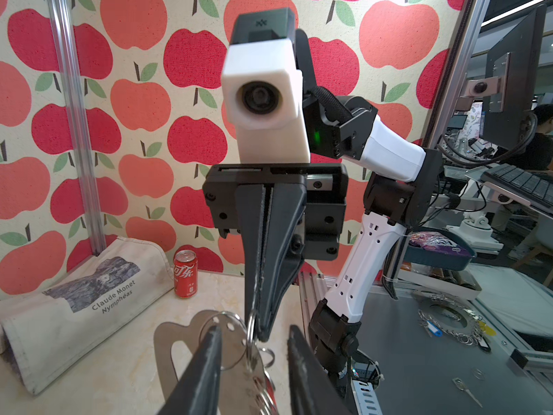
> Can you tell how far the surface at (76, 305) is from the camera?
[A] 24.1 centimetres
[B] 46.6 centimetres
B
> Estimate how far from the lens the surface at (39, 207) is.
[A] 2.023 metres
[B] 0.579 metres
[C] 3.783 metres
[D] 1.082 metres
B
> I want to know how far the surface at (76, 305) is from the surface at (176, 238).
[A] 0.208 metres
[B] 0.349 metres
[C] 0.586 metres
B
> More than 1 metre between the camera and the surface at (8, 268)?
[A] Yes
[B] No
B
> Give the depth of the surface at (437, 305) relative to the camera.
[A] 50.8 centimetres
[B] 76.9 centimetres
B
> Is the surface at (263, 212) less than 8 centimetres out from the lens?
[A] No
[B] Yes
A
